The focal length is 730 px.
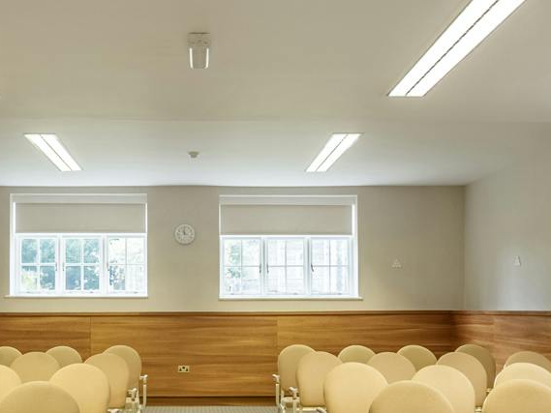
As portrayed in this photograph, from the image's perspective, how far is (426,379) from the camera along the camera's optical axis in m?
5.25

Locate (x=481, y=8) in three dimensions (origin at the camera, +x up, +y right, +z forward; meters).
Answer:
(1.08, 1.12, 4.47)

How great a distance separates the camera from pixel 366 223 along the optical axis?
454 inches

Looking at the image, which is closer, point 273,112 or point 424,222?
point 273,112

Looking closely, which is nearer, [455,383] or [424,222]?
[455,383]

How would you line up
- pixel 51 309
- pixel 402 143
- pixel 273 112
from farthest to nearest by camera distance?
pixel 51 309 → pixel 402 143 → pixel 273 112

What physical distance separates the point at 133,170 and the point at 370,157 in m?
3.08

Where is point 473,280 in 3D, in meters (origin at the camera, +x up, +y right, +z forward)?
(-1.17, 2.91, 11.38)

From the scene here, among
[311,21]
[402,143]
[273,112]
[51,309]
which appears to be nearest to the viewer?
[311,21]

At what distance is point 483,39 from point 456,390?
231cm

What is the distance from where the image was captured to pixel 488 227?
10.9 meters

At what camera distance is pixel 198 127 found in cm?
758

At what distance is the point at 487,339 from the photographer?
950 cm

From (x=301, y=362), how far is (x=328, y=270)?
5028 millimetres

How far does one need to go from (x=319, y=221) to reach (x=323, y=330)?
1868 millimetres

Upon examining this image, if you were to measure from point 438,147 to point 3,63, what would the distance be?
18.0ft

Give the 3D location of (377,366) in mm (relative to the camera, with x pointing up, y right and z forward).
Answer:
(-1454, 889, 6593)

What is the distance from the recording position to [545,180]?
9.31 m

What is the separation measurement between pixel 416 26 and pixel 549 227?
525cm

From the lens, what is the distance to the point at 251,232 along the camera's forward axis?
11.3 metres

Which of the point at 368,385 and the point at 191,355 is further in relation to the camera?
the point at 191,355

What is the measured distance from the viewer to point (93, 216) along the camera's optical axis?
36.3 ft

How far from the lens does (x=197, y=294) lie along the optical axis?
10.9m
